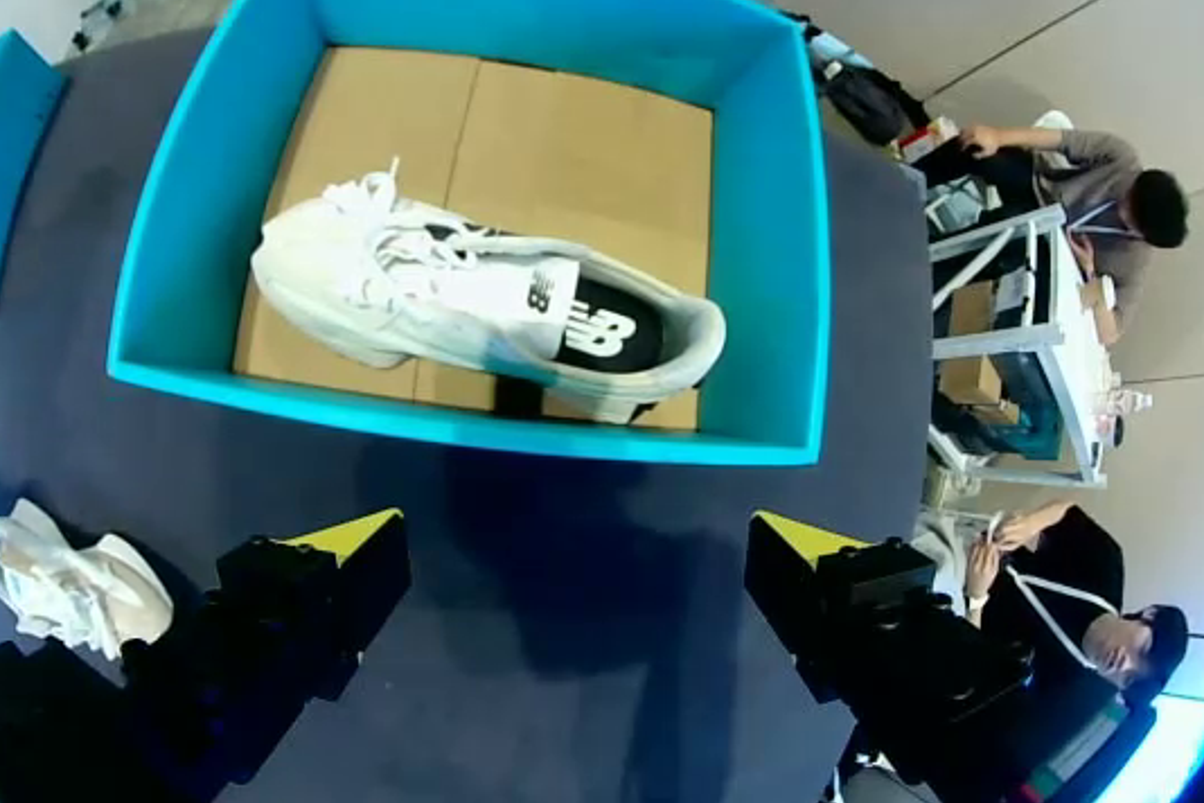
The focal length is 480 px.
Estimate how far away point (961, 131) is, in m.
1.074
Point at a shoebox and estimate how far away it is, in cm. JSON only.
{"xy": [596, 23], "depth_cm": 29.3}
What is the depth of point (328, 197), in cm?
23.6
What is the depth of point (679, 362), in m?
0.238
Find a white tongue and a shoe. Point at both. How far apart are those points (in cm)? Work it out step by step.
White tongue: at (526, 294), depth ≈ 23.5 cm
Shoe: at (379, 276), depth ≈ 22.7 cm
Difference across the image ≈ 7.7 cm
Depth difference = 23.5 − 22.7 = 0.8 cm
Straight-line distance = √(difference across the image² + depth difference²) = √(7.7² + 0.8²) = 7.7 cm
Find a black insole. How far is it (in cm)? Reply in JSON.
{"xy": [616, 328], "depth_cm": 29.7}
